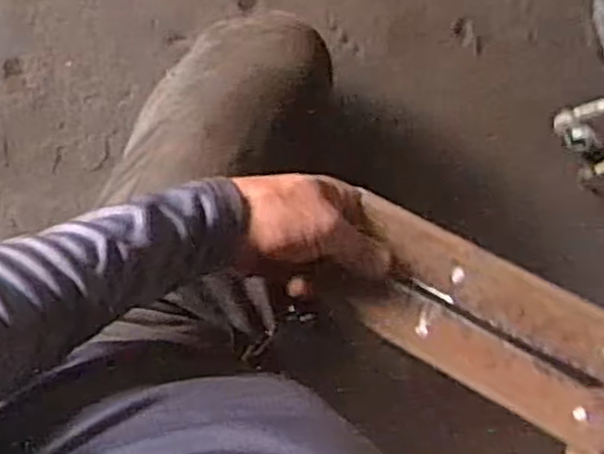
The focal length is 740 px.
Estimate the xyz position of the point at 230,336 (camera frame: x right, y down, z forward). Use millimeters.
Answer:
(-54, 81, 548)

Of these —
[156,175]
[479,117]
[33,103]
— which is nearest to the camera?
[156,175]

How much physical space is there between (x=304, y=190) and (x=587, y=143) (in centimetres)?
53.2

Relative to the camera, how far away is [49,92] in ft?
2.506

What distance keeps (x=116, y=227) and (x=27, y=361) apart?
9.5 centimetres

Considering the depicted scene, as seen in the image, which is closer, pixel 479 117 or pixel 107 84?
pixel 107 84

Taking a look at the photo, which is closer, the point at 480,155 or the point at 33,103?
the point at 33,103

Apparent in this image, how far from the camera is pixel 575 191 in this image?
940 mm

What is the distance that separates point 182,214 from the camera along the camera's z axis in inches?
17.73

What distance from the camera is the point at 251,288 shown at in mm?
567

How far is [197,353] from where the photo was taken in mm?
529

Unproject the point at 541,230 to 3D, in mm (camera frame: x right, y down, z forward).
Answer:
(299, 5, 1024)

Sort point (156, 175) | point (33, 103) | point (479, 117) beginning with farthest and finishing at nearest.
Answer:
1. point (479, 117)
2. point (33, 103)
3. point (156, 175)

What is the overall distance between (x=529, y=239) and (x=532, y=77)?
0.705 feet

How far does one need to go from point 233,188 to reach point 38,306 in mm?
145

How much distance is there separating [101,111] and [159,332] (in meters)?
0.347

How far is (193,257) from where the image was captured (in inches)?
18.40

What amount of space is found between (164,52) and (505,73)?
1.416 feet

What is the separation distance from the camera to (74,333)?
413 millimetres

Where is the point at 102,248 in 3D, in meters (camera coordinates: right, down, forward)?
(-0.116, 0.012, 0.415)

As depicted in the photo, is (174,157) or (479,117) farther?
(479,117)

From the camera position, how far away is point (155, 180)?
0.592m

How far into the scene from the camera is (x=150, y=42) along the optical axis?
2.592 ft
